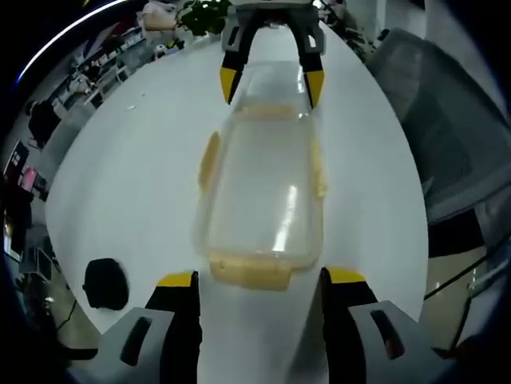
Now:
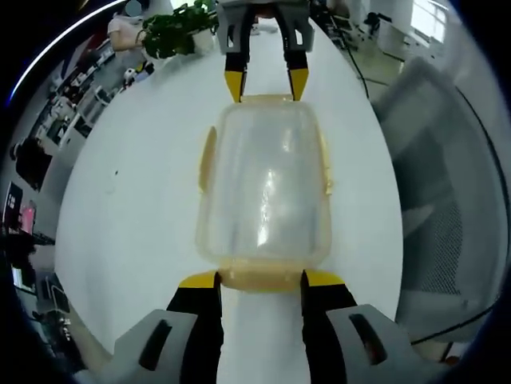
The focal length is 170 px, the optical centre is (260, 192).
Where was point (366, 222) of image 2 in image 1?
[362, 105]
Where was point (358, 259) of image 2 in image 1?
[361, 122]
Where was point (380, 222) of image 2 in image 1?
[375, 109]
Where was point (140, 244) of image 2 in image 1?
[153, 124]
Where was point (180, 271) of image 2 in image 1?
[187, 129]
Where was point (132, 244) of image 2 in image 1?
[143, 127]
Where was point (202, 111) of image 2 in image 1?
hidden
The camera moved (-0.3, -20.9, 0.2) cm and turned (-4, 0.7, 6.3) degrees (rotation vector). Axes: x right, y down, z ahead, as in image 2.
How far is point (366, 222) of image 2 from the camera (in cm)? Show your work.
Same point in image 1: (362, 105)
Lens distortion: too large to triangulate
Depth ≈ 19.6 cm
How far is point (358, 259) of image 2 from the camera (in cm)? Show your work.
Same point in image 1: (361, 122)
Lens distortion: too large to triangulate
Depth ≈ 18.1 cm
